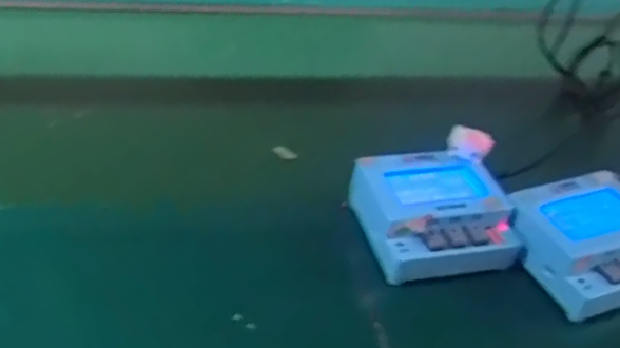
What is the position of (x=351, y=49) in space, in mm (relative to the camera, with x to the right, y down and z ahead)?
(79, -238, 1286)

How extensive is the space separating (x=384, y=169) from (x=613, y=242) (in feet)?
0.564

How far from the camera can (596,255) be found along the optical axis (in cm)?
48.0

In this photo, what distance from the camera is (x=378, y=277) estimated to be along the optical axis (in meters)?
0.495

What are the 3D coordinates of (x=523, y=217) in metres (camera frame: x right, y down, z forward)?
(0.159, 0.033, 0.507)

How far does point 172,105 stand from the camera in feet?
2.242

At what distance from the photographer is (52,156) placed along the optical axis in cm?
68.0

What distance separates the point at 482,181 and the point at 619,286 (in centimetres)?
12.0

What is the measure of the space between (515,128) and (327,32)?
0.512 meters

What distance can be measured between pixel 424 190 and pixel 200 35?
101.7 cm

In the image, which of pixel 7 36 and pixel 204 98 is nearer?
pixel 204 98

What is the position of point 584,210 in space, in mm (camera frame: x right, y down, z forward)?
(209, 28, 516)

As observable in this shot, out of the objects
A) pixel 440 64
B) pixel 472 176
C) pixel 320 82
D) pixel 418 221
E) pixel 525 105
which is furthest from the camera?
pixel 440 64

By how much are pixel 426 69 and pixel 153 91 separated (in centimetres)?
56.5

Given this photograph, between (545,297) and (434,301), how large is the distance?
0.081 meters

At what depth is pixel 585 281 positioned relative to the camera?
1.563ft

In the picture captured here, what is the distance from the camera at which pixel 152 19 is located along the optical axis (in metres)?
1.238

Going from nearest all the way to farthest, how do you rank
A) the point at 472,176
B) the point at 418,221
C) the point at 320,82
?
the point at 418,221, the point at 472,176, the point at 320,82

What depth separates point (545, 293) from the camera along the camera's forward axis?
1.627 ft

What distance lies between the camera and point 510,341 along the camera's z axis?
1.589 ft

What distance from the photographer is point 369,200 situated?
51.1 cm

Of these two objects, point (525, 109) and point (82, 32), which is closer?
point (525, 109)

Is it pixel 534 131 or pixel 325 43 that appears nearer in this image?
pixel 534 131
